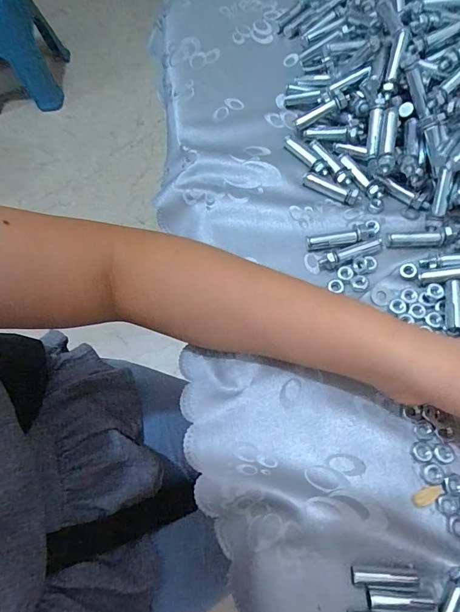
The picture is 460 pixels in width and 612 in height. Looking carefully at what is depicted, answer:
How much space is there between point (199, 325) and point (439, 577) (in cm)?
22.0

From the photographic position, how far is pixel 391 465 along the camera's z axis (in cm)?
27.1

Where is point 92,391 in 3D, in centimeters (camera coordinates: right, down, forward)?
(-15.8, 9.8, 45.2)

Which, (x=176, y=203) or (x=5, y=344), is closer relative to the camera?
(x=176, y=203)

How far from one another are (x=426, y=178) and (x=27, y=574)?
44.5 centimetres

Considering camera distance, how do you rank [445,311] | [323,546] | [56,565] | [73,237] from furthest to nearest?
1. [56,565]
2. [445,311]
3. [73,237]
4. [323,546]

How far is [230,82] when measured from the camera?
412 millimetres

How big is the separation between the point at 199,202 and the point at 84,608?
0.377 meters

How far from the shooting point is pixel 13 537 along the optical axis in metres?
0.284

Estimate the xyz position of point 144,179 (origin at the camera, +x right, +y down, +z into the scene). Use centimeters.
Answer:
(-29.0, -42.8, 132.5)

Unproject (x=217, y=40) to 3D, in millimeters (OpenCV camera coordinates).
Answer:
(-14, -295, 435)

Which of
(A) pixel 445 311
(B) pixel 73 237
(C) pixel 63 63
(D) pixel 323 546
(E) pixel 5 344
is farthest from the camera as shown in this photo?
(C) pixel 63 63

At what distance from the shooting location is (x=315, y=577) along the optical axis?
24.8cm

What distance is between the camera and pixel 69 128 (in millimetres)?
1364

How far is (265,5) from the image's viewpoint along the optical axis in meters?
0.450

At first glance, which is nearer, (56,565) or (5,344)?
(56,565)

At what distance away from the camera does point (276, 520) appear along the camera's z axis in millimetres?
256

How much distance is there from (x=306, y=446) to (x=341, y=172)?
232 mm

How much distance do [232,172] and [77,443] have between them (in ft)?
1.017

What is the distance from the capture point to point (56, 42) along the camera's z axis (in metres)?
1.440

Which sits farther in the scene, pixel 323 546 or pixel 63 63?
pixel 63 63

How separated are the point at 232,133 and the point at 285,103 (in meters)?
0.063

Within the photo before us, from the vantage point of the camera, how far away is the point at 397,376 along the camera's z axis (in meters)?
0.226
